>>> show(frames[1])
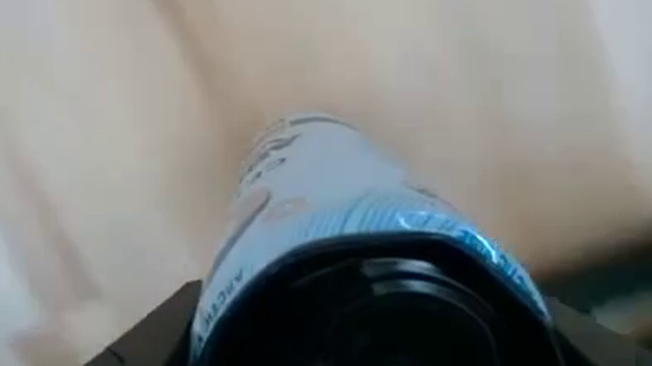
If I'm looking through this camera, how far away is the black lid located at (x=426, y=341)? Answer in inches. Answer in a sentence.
The distance between the lens and the black lid located at (x=426, y=341) is 2.7 inches.
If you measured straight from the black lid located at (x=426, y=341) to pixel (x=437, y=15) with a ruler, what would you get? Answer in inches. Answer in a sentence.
Measured point to point, the black lid located at (x=426, y=341) and pixel (x=437, y=15) are 6.6 inches apart.
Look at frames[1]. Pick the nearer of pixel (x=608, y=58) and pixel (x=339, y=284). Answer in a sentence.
Between pixel (x=608, y=58) and pixel (x=339, y=284), the one that comes first in depth is pixel (x=339, y=284).
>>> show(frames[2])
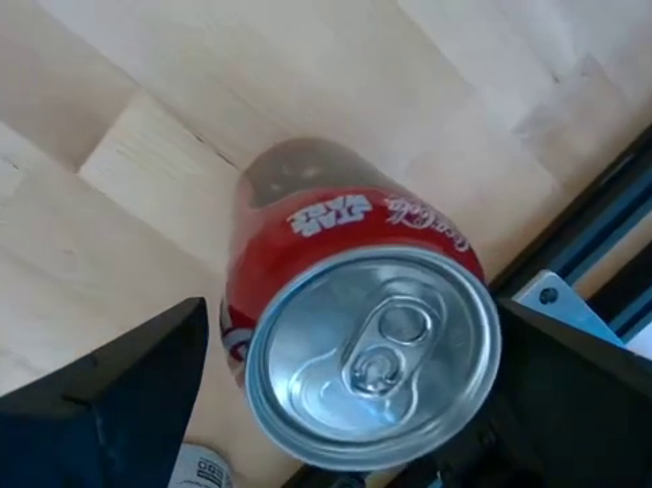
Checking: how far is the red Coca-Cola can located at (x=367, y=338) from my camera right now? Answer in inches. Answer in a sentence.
Seen from the camera, the red Coca-Cola can located at (x=367, y=338) lies at a depth of 3.2 inches.
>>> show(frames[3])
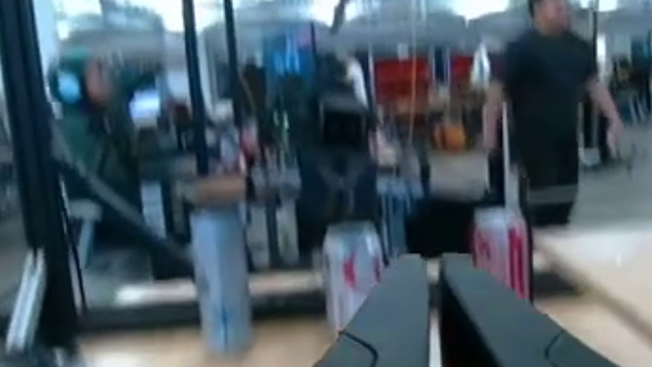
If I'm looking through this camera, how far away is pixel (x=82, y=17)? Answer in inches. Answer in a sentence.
The z-distance from the camera to pixel (x=82, y=17) is 161.4 inches.
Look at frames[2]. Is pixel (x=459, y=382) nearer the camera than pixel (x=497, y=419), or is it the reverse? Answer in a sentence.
Comparing pixel (x=459, y=382) and pixel (x=497, y=419), the smaller distance from the camera belongs to pixel (x=459, y=382).
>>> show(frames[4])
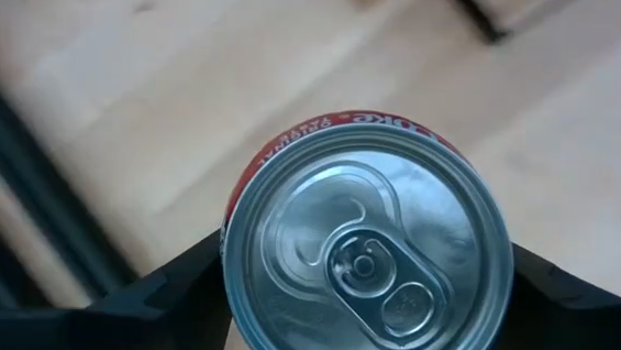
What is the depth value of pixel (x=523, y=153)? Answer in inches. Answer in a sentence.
From the viewpoint of this photo, pixel (x=523, y=153) is 7.8 inches away.
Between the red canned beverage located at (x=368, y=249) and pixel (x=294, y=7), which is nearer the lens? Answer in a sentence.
Of pixel (x=294, y=7) and the red canned beverage located at (x=368, y=249), the lower depth value goes to the red canned beverage located at (x=368, y=249).
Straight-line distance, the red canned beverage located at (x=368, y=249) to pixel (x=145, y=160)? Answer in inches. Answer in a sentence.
The straight-line distance between the red canned beverage located at (x=368, y=249) and pixel (x=145, y=160) is 6.8 inches.
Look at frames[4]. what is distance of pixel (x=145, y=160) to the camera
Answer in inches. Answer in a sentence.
Pixel (x=145, y=160) lies at roughly 8.2 inches from the camera.
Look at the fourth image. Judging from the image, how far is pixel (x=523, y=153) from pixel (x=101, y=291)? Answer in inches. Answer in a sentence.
The segment joining pixel (x=523, y=153) and pixel (x=101, y=291) has a length of 9.8 inches.
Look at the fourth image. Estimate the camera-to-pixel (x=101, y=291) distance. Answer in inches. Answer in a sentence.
From the lens, pixel (x=101, y=291) is about 7.8 inches away.
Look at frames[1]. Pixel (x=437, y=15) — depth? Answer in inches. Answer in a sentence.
Seen from the camera, pixel (x=437, y=15) lies at a depth of 8.3 inches.
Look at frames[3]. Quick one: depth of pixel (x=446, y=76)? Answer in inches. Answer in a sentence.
Pixel (x=446, y=76) sits 191.9 inches from the camera.
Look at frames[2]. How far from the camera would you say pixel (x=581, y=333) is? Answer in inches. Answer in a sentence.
In camera coordinates, pixel (x=581, y=333) has a depth of 3.3 inches.
